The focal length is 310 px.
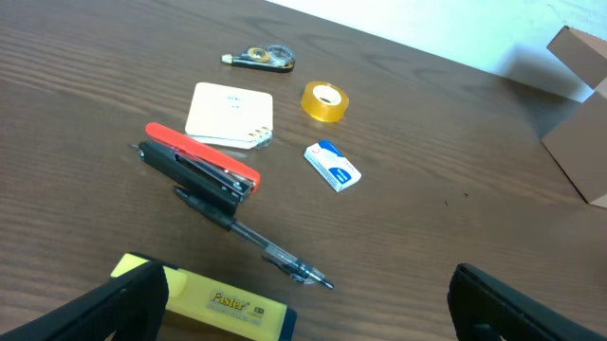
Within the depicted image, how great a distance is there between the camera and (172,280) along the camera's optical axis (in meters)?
0.189

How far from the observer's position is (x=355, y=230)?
275mm

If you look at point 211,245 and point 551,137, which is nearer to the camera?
point 211,245

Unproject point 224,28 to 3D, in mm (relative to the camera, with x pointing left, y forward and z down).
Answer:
(115, 430, -200)

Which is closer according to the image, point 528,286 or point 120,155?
point 120,155

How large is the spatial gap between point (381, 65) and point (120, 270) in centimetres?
46.4

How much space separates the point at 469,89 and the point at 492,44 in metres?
0.141

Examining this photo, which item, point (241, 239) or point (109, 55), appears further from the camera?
point (109, 55)

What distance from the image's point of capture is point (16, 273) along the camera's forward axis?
0.180 m

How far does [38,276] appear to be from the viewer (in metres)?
0.182

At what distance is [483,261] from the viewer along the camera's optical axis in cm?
29.7

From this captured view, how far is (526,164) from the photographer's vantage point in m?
0.443

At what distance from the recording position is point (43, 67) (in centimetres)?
28.6

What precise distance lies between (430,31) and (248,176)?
0.519 m

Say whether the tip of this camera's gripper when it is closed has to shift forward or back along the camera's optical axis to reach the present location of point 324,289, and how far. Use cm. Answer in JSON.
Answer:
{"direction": "forward", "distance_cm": 13.6}

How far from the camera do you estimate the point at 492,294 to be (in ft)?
0.245

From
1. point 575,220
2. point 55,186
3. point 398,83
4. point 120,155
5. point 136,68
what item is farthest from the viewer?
point 398,83

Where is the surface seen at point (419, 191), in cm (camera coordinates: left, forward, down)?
(-12.3, 33.4, 2.3)

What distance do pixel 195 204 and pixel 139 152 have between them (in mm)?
65

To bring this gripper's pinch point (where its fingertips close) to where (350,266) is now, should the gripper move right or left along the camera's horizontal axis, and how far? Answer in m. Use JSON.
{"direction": "right", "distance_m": 0.037}

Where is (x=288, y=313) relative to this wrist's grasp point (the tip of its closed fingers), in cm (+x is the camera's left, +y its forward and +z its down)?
(1.0, 10.5, 5.9)

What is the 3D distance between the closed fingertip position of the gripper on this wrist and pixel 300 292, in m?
0.140

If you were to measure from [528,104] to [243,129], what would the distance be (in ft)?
1.927

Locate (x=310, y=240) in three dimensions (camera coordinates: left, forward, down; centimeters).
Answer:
(-0.4, 25.5, 5.7)

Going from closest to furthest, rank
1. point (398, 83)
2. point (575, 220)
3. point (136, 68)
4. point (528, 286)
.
point (528, 286), point (136, 68), point (575, 220), point (398, 83)

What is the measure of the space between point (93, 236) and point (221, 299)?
98mm

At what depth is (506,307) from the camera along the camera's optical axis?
70mm
